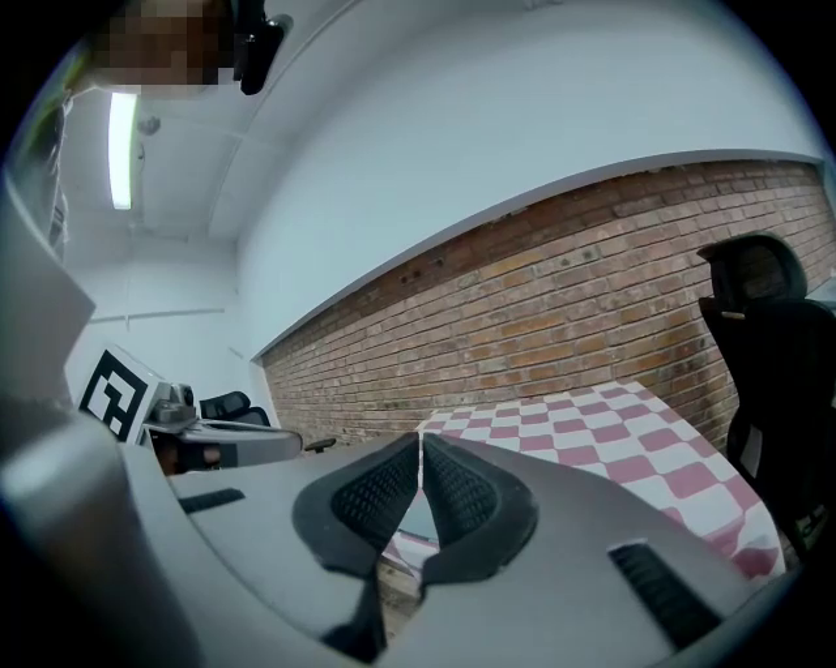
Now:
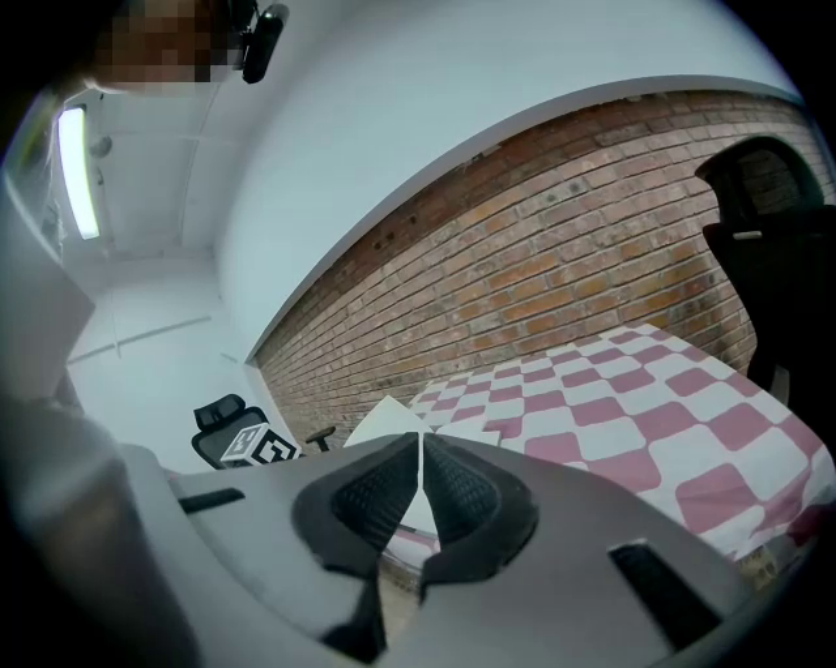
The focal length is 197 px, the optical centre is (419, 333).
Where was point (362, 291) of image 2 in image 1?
[383, 317]
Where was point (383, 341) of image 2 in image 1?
[396, 366]
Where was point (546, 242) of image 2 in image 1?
[556, 301]
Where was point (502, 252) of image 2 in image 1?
[515, 305]
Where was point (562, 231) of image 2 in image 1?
[571, 293]
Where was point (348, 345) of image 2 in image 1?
[361, 364]
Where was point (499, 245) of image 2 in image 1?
[514, 299]
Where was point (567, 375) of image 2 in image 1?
[558, 421]
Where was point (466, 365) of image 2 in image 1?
[471, 400]
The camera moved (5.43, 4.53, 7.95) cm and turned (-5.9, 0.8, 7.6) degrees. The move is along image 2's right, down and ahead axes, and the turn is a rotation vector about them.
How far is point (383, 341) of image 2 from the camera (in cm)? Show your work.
Match in image 1: (396, 366)
Lens distortion: small
Without the rotation = (396, 366) rotated by (5.9, -0.8, -7.6) degrees = (397, 348)
Parallax in x = 397 - 383 = 14 px
Pixels from centre = 397 - 419 = -22 px
Depth = (focal length * move right - pixels from centre * move ahead) / parallax = (197 * 5.43 - (-22) * 7.95) / 14 = (1069.71 - (-174.9)) / 14 = 1244.61 / 14 = 88.9 cm
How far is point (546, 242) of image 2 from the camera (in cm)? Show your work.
Match in image 1: (556, 301)
Lens distortion: too large to triangulate
Estimated depth ≈ 50.7 cm
